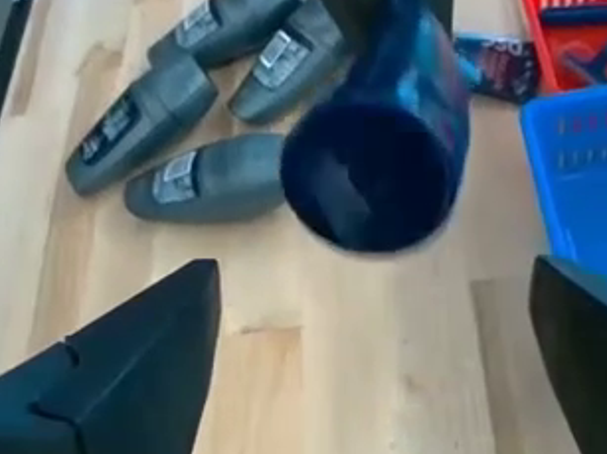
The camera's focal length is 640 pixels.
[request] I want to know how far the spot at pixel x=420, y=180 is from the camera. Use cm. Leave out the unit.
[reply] 9.5
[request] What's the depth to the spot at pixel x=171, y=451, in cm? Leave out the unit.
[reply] 8.6
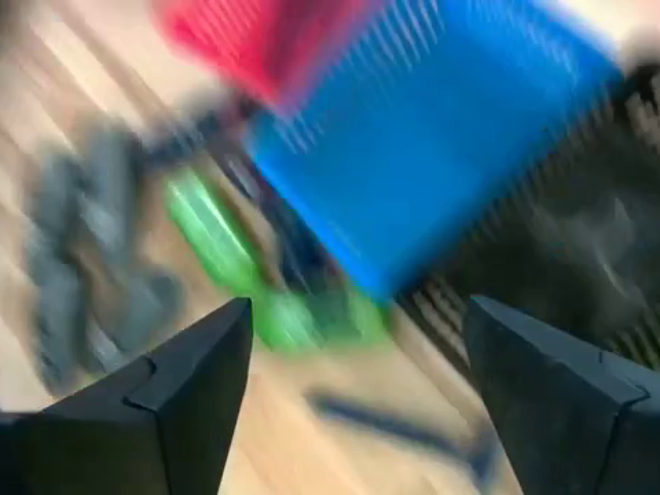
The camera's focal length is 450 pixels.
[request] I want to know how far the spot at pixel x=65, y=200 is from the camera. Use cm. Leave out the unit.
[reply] 34.5
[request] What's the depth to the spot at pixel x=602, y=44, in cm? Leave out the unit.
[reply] 19.1
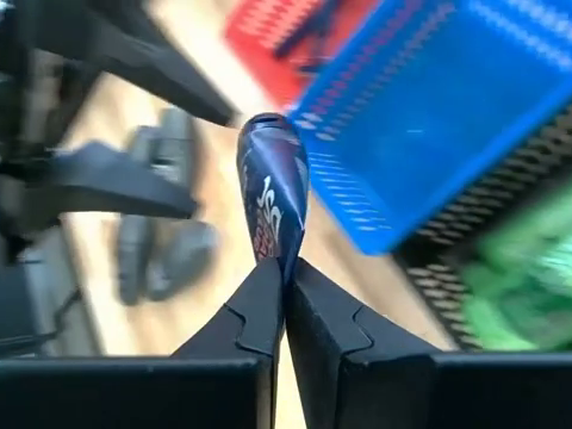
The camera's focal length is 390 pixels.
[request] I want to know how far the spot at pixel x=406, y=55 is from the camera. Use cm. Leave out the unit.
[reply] 27.4
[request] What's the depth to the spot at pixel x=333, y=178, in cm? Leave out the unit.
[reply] 27.0
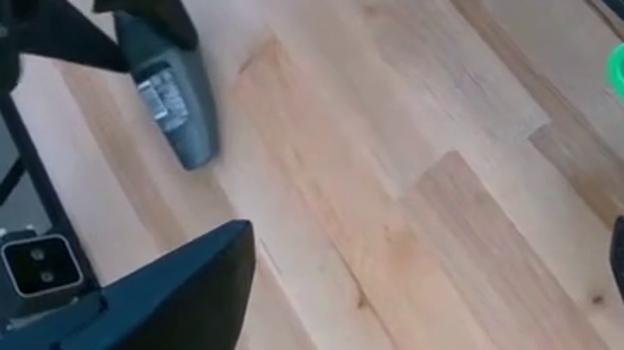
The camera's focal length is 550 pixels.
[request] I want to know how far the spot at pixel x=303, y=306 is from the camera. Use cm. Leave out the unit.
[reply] 32.0
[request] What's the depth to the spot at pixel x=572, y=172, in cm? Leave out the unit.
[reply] 23.0
